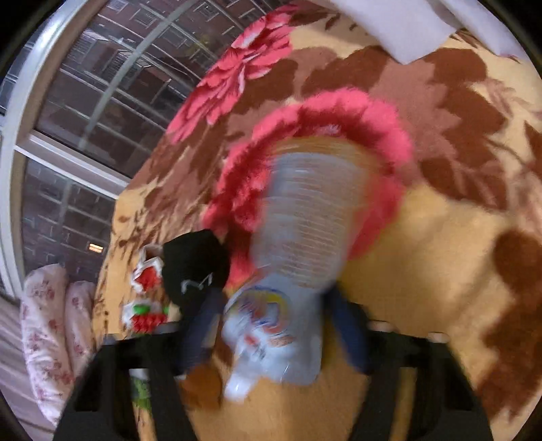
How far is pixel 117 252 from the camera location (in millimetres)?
401

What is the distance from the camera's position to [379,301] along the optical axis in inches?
4.03

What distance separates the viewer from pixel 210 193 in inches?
8.73

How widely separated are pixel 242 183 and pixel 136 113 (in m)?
0.499

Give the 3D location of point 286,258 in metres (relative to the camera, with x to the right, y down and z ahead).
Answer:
(0.007, 0.012, 0.104)

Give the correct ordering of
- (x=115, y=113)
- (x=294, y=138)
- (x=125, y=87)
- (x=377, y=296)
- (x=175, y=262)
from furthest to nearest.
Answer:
(x=115, y=113) > (x=125, y=87) > (x=294, y=138) > (x=175, y=262) > (x=377, y=296)

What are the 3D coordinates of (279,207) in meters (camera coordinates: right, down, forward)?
(0.004, -0.014, 0.106)

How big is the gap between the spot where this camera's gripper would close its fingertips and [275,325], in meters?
0.035

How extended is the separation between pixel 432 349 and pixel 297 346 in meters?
0.066

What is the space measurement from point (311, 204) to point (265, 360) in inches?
3.47

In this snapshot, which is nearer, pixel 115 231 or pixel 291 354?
pixel 291 354

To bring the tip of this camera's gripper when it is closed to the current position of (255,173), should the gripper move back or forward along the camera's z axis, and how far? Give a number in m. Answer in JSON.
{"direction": "forward", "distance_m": 0.055}

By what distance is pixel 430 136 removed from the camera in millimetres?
103

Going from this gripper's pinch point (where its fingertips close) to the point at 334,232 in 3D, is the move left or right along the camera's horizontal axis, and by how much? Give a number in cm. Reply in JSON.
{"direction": "right", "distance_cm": 3.0}

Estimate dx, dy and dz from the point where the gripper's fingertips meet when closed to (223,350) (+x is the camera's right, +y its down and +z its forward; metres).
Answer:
(-0.044, 0.064, 0.029)

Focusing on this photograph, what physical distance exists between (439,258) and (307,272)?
2.96 inches

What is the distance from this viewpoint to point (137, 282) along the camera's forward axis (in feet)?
0.768

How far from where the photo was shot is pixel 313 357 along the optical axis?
9.8 centimetres

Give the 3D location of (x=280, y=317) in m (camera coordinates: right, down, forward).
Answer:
(0.004, 0.039, 0.095)

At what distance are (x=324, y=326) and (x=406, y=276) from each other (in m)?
0.057

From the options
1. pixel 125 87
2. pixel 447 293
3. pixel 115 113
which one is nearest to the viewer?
pixel 447 293

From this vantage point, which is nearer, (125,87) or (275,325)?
(275,325)

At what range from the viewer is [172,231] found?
0.837 ft

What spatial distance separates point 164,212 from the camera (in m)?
0.292

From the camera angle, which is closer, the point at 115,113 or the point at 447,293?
the point at 447,293

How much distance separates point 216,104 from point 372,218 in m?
0.311

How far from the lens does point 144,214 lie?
1.120ft
